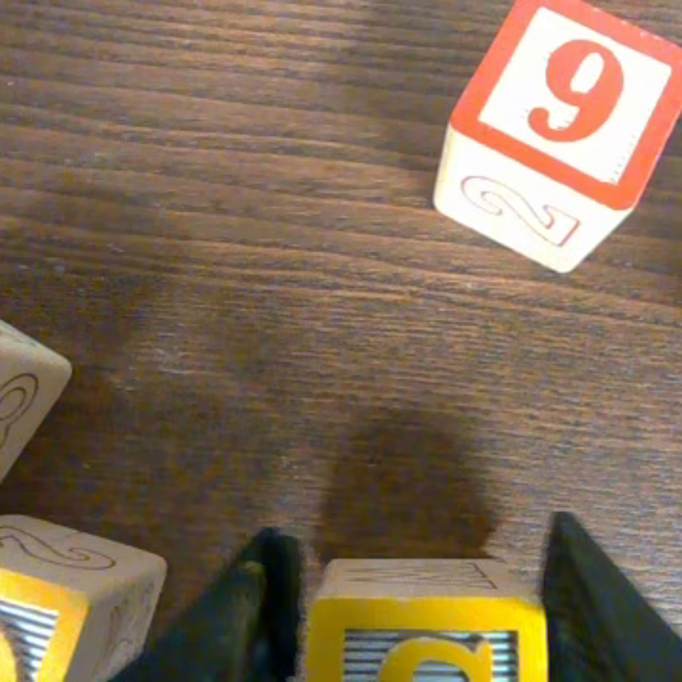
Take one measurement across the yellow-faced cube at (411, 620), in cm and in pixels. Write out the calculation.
True size ≈ 3.0 cm
Endpoints: (309, 620), (544, 620)
Size in pixels = 544 - 309 = 235 px
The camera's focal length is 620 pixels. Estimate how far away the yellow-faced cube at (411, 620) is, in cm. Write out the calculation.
Distance = focal length · true size / size in pixels = 620 · 3.0 / 235 = 7.9 cm
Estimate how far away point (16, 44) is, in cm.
13.0
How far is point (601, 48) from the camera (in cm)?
9.5
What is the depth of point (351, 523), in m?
0.11
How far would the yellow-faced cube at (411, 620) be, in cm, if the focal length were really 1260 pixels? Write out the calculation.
Distance = focal length · true size / size in pixels = 1260 · 3.0 / 235 = 16.1 cm
